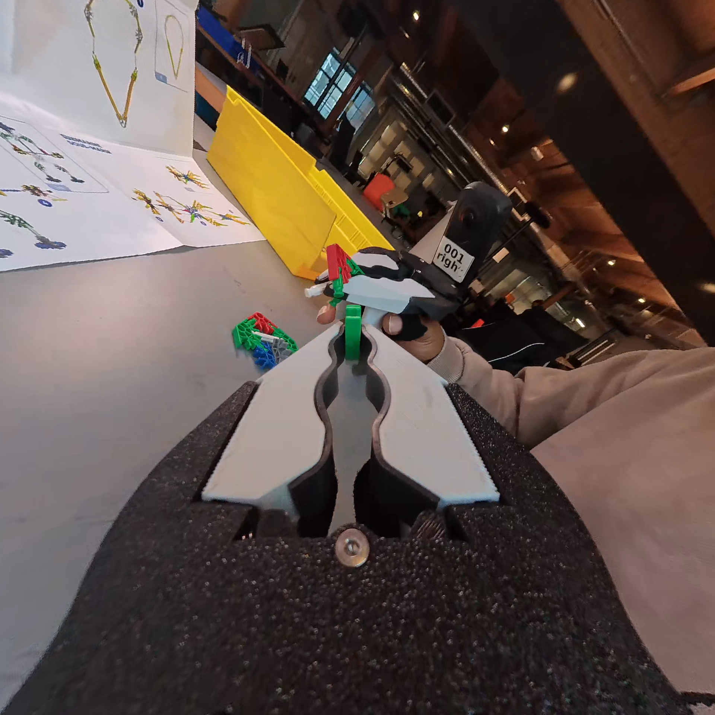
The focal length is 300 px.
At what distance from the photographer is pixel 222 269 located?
301 millimetres

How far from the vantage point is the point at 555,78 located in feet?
9.761

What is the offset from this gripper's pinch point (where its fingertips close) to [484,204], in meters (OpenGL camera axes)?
(0.106, 0.113, -0.097)

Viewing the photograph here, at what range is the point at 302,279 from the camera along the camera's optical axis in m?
0.435

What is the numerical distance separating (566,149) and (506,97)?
181.4cm

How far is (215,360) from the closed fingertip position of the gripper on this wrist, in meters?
0.123

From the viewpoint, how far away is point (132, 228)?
0.813 ft

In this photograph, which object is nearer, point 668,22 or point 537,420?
point 537,420

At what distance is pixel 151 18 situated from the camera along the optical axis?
29.7cm

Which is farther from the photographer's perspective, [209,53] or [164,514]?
[209,53]

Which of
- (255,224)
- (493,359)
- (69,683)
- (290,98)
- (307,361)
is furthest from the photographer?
(290,98)

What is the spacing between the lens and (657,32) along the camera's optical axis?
2.641 metres

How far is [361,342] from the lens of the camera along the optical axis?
0.129m

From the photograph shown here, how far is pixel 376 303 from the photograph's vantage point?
213 millimetres

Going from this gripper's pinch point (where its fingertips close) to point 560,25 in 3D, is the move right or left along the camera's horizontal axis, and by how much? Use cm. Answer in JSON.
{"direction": "right", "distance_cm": 183.3}

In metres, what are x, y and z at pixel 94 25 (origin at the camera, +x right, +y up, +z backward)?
(-0.231, 0.292, -0.264)

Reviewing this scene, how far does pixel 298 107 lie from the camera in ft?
11.990

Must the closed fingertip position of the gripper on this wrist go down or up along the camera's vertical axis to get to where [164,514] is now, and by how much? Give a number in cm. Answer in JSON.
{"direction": "down", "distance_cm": 4.6}

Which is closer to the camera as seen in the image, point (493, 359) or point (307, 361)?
point (307, 361)

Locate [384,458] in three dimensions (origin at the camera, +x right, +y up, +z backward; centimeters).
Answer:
(0.7, -2.4, -7.2)

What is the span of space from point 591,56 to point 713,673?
436.8 centimetres

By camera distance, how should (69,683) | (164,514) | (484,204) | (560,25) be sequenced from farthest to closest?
(560,25)
(484,204)
(164,514)
(69,683)

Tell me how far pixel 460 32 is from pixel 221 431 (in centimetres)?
605.2

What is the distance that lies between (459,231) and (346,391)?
18.9 cm

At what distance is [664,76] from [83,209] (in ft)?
15.283

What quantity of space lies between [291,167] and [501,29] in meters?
4.158

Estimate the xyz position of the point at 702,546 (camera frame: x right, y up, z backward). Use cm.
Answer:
(22.8, -12.5, -19.8)
